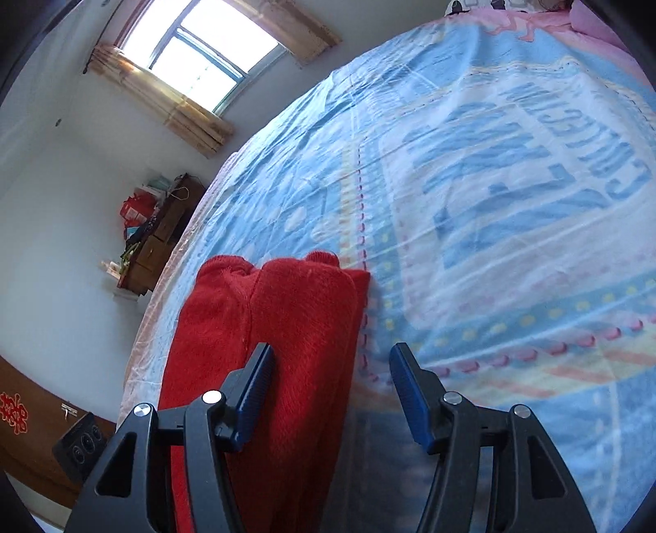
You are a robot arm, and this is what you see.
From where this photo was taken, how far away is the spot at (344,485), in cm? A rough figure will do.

approximately 10 cm

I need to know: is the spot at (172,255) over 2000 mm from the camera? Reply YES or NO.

NO

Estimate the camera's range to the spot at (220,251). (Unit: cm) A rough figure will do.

approximately 38 cm

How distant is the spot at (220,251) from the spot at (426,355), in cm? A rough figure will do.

approximately 36 cm

